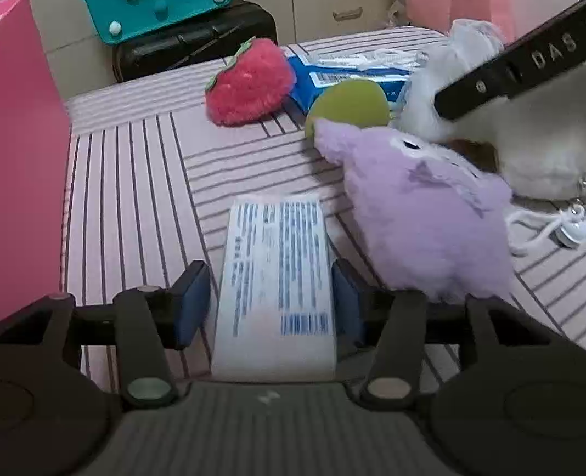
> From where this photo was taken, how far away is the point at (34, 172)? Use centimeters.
17.2
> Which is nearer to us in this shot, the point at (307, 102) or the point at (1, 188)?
point at (1, 188)
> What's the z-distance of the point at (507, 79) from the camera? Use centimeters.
14.7
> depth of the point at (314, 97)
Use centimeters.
23.6
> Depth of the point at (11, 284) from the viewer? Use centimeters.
12.1
